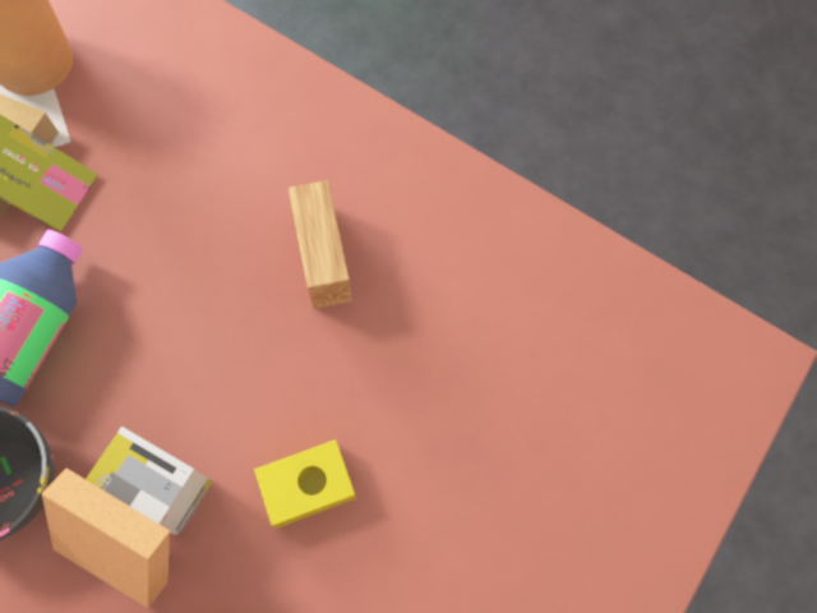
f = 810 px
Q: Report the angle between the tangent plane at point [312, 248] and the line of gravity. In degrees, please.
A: Roughly 90°
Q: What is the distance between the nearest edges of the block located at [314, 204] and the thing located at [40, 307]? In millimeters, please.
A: Roughly 169 mm
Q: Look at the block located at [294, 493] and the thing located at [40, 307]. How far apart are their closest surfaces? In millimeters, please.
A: Roughly 185 mm
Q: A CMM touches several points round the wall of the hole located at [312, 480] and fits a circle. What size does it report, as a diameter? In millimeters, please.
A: Roughly 22 mm
